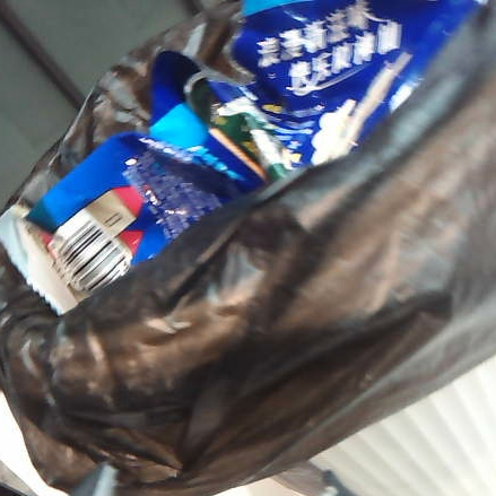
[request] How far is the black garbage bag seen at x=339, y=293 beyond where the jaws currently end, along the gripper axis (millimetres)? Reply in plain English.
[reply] The fingertips would come level with the black garbage bag seen at x=339, y=293 after a forward move of 27 mm.
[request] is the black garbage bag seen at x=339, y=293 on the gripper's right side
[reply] yes
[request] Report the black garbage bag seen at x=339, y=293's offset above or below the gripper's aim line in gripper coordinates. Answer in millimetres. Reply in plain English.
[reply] The TCP, moving up or down in the gripper's frame to center on the black garbage bag seen at x=339, y=293, needs to go 22 mm up.
